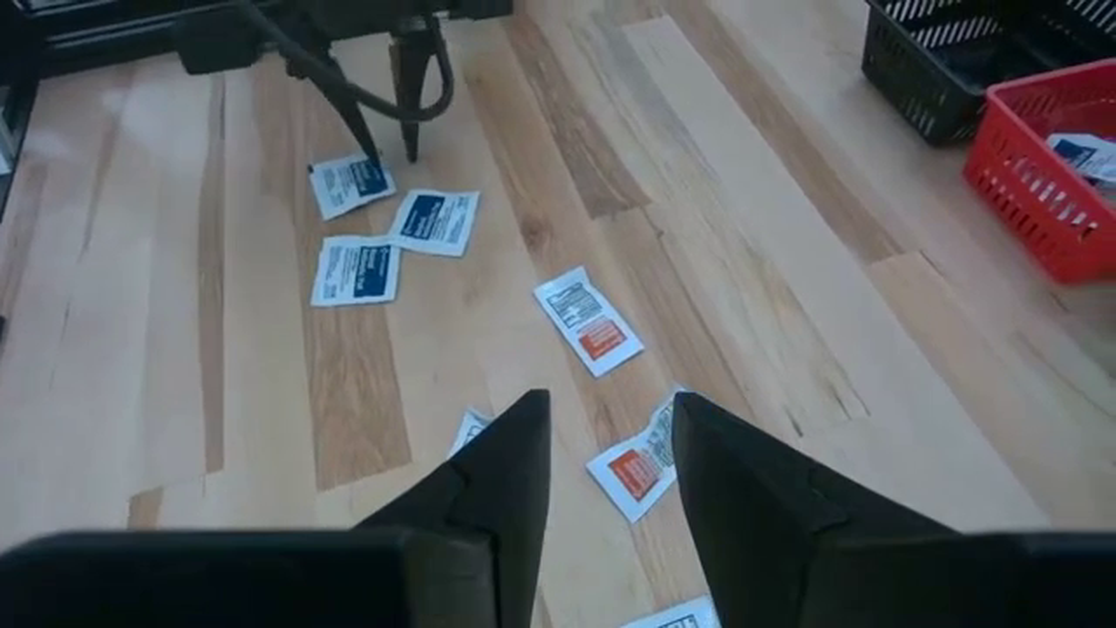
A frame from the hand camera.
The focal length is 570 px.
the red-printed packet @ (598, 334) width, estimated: 3.0 centimetres.
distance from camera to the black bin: 34.3 centimetres.
